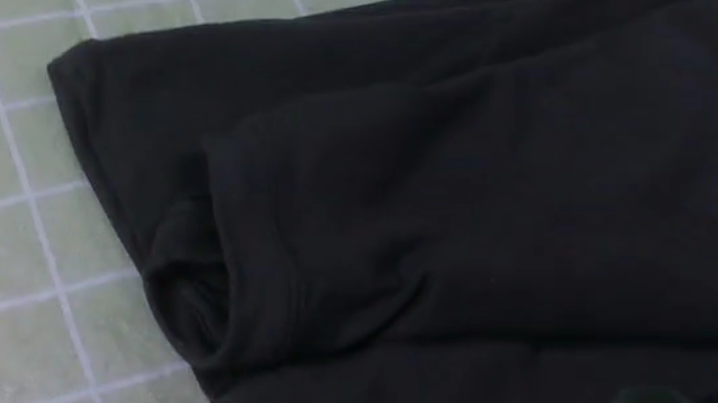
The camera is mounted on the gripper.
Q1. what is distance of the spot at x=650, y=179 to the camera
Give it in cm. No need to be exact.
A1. approximately 48 centimeters

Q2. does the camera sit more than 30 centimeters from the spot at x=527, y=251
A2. yep

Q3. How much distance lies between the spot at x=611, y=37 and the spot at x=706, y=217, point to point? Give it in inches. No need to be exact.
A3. approximately 4 inches

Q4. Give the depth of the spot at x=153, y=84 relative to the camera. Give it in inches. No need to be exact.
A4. approximately 18 inches

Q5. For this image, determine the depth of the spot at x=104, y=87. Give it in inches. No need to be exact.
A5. approximately 18 inches

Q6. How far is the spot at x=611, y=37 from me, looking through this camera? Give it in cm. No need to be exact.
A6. approximately 52 centimeters

